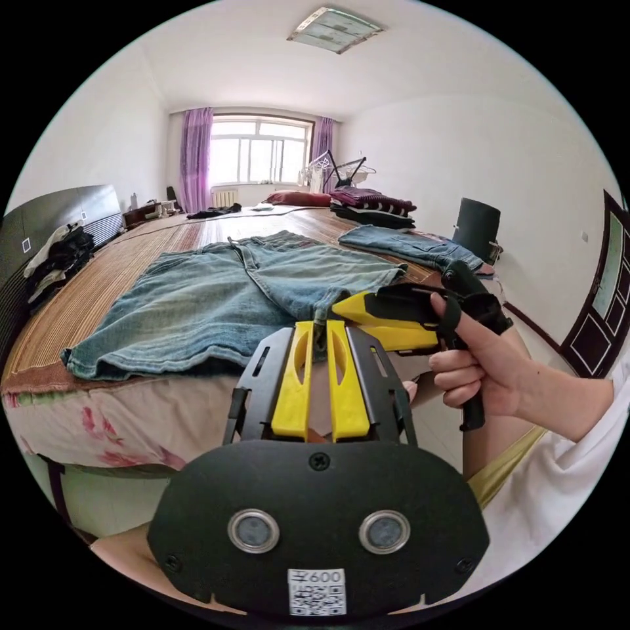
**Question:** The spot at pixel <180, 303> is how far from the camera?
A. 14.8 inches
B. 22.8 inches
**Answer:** A. 14.8 inches

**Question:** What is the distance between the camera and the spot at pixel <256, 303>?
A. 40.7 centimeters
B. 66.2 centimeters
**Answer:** A. 40.7 centimeters

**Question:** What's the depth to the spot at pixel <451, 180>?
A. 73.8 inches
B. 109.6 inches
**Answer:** B. 109.6 inches

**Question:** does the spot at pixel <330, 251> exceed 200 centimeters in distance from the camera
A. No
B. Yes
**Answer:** A. No

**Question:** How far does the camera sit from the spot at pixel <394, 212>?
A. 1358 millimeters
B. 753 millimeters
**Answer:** A. 1358 millimeters

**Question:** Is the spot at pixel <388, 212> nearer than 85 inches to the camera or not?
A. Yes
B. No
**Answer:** A. Yes

